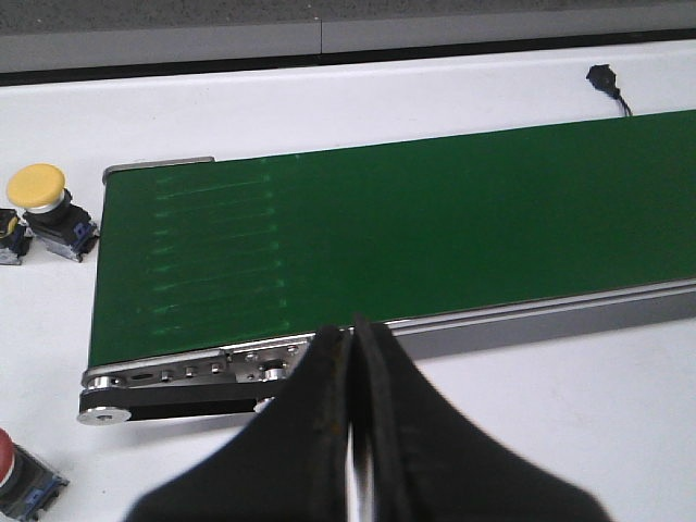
the point at [165, 384]-the point at [315, 28] closer to camera ... the point at [165, 384]
d_depth(the point at [410, 21], the point at [600, 463]) ... 7.7 in
the point at [633, 184] distance from viewpoint ... 15.7 in
camera-to-point at [598, 435] distance ... 14.3 in
range to the point at [14, 234] ... 15.9 in
range the point at [600, 463] to the point at [315, 28] ... 17.7 in
